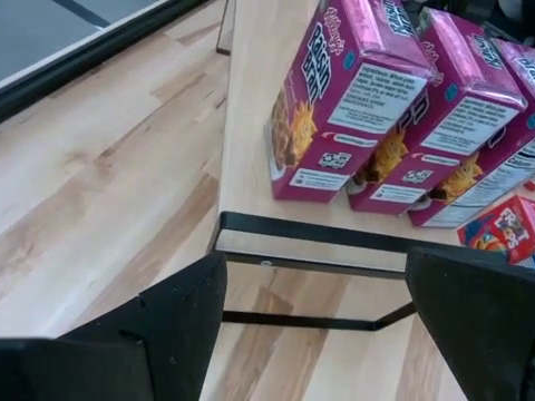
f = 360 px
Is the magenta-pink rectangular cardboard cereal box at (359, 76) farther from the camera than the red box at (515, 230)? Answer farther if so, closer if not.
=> Closer
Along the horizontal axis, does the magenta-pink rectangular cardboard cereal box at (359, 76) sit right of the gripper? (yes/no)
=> Yes
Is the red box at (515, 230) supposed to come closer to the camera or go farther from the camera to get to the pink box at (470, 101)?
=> Closer
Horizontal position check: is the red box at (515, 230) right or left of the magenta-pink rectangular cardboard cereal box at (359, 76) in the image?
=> Right
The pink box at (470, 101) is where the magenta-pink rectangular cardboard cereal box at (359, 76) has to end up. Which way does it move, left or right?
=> Right
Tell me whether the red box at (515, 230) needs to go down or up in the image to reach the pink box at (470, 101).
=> Up
